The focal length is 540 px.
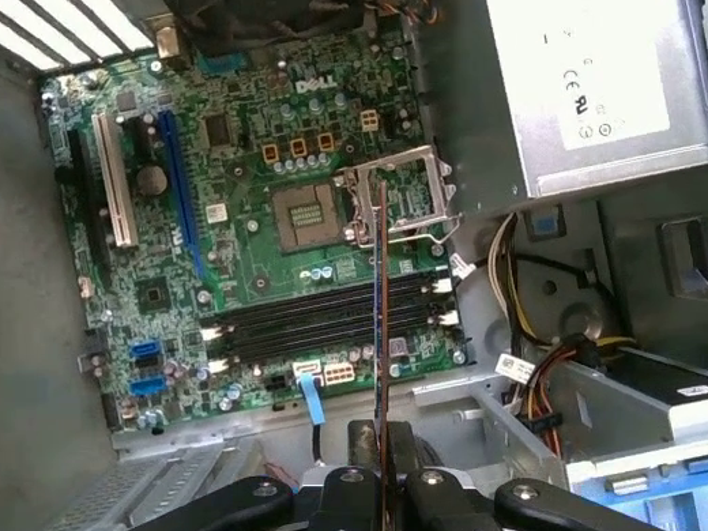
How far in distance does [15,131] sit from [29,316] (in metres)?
0.115

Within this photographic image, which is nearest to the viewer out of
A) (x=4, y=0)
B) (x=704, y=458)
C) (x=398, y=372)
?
(x=704, y=458)

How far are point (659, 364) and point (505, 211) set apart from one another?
0.365 feet

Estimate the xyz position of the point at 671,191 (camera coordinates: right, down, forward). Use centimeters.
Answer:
(16.1, -3.7, 27.4)

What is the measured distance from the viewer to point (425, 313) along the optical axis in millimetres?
349

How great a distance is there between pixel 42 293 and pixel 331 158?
196 mm

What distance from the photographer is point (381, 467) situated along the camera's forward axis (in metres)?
0.136

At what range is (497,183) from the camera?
249mm

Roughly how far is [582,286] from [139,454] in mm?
323

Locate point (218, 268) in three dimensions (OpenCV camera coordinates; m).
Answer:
(-0.089, 0.002, 0.353)

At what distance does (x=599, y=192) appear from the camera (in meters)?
0.262

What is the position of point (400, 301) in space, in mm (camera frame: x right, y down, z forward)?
(30, 23, 348)

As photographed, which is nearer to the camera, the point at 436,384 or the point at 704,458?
the point at 704,458

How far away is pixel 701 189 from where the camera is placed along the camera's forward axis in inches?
9.63

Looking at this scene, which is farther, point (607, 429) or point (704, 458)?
point (607, 429)

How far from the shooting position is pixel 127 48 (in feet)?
1.134

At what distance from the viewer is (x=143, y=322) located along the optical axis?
353mm

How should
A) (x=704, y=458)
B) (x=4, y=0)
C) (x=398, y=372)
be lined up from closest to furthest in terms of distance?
(x=704, y=458) → (x=4, y=0) → (x=398, y=372)

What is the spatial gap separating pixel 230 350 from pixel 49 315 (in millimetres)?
110

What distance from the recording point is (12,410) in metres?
0.268

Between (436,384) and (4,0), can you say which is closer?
(4,0)

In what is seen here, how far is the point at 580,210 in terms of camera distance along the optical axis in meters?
0.366

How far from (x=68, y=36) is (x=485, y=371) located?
1.102ft
